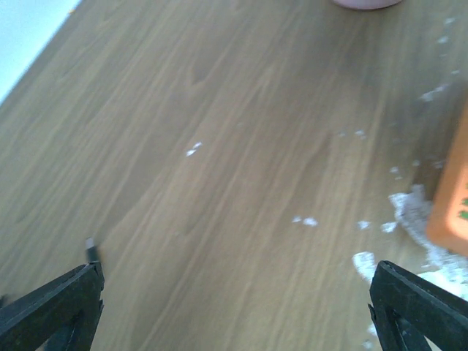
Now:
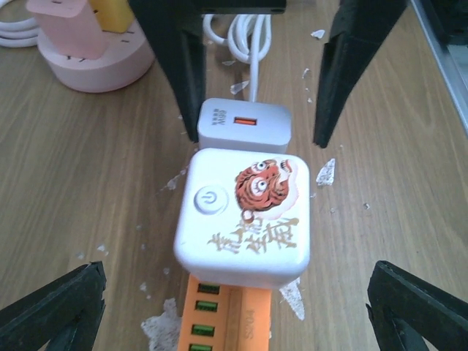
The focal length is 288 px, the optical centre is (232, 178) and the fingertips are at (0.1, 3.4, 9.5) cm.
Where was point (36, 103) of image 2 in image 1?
[306, 13]
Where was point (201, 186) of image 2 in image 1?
out of view
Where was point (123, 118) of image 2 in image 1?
[383, 34]
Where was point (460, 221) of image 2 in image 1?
out of view
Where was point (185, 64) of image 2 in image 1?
out of view
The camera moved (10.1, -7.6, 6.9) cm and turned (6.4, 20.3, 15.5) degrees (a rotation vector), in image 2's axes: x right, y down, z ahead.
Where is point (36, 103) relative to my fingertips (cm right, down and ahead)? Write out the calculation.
In image 1: (306, 13)
Lens distortion: small
Without the rotation = (306, 13) rotated by (-6.4, -20.3, -15.5) degrees = (162, 54)
Parallax in x = 162 - 36 = 126 px
Pixels from centre = 162 - 232 = -70 px
Depth = (focal length * move right - pixels from centre * move ahead) / parallax = (288 * 10.1 - (-70) * 6.9) / 126 = (2908.8 - (-483)) / 126 = 3391.8 / 126 = 26.9 cm
Right of the camera: about -18.6 cm
Down from the camera: about -7.1 cm
From the fingertips = (right, down, depth) - fingertips = (-18.6, -7.1, 26.9) - (0.1, 3.4, 9.5) = (-18.7, -10.5, 17.4) cm
Between the fingers? no
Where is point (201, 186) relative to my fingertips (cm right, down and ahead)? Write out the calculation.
In image 1: out of view, so can't triangulate
Depth: about 12.8 cm
Right of the camera = (x - centre x) * depth / focal length = (201 - 232) * 12.8 / 288 = -1.4 cm
Down from the camera = (y - centre y) * depth / focal length = (186 - 178) * 12.8 / 288 = 0.4 cm
From the fingertips = (right, down, depth) - fingertips = (-1.4, 0.4, 12.8) - (0.1, 3.4, 9.5) = (-1.5, -3.0, 3.3) cm
Between the fingers? no
